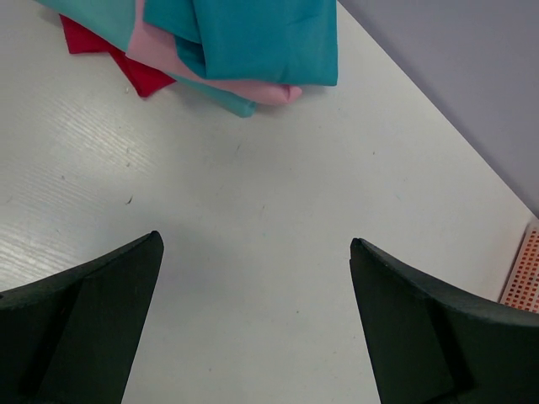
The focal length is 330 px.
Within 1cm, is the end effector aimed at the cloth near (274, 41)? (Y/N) N.
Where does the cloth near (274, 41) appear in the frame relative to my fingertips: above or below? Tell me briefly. The cloth near (274, 41) appears above the fingertips in the frame.
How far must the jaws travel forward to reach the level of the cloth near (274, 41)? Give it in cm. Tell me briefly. About 24.8cm, forward only.
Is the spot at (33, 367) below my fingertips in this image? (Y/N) Y.
